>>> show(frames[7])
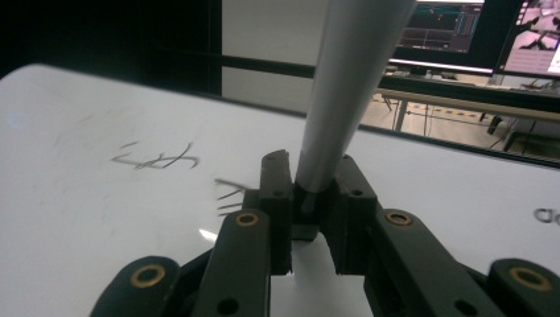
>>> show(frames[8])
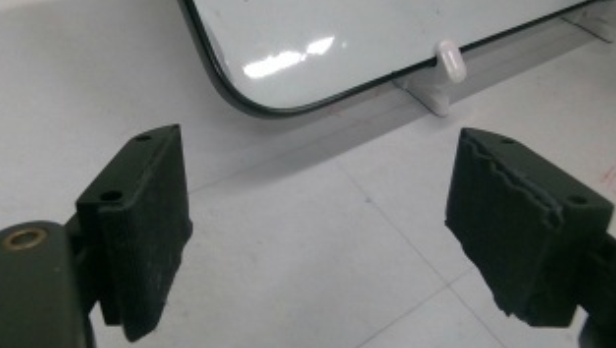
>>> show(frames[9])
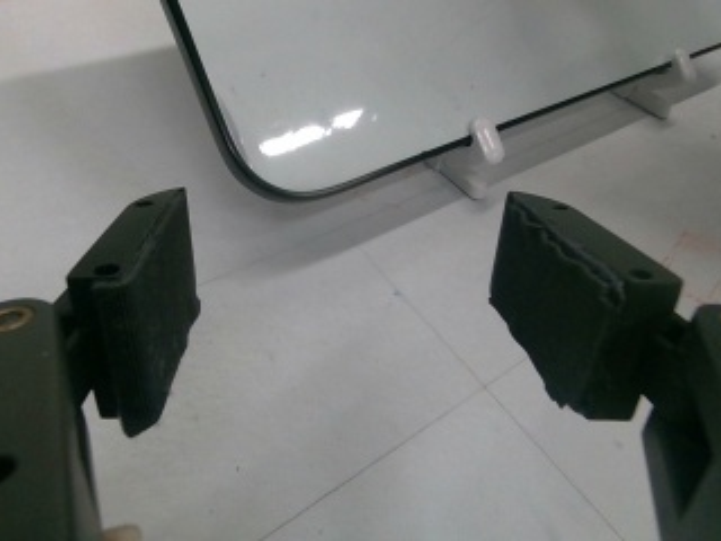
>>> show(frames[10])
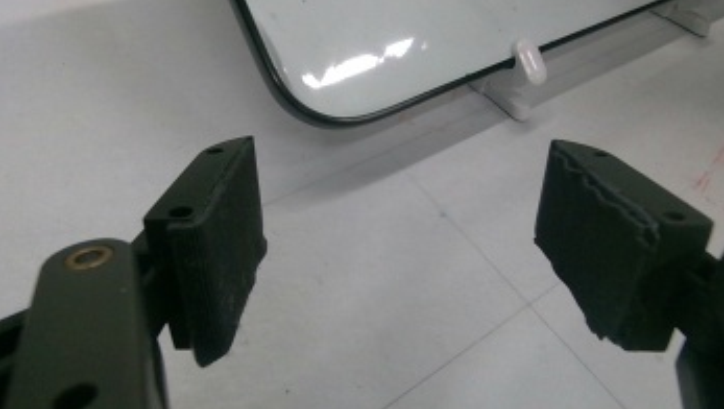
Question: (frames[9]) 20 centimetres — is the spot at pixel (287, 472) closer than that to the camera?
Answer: yes

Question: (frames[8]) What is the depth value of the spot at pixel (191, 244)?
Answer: 17.0 centimetres

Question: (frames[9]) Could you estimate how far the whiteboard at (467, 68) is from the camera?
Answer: 23.1 centimetres

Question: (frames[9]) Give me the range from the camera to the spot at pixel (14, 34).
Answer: 28.7 centimetres

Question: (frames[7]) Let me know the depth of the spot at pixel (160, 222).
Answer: 13.3 centimetres

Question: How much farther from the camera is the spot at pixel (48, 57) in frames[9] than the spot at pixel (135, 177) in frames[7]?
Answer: 12.6 centimetres

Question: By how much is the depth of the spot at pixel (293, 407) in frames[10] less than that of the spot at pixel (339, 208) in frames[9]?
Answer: 9.2 centimetres

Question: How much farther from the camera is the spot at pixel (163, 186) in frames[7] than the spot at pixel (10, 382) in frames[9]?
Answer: 8.6 centimetres

